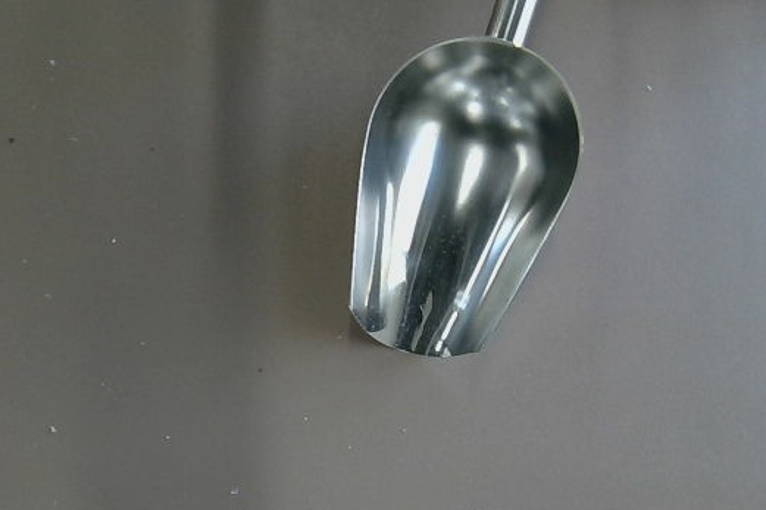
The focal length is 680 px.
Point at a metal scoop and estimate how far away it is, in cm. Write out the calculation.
Location: (471, 153)
Edge pixels: (443, 354), (491, 18)
Apparent size = √((491 − 443)² + (354 − 18)²) = 339 px
Physical size ≈ 15.2 cm
Distance = focal length × physical size / apparent size = 680 × 15.2 / 339 = 30.5 cm
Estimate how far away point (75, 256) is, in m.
0.34
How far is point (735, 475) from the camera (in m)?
0.35
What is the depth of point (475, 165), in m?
0.32
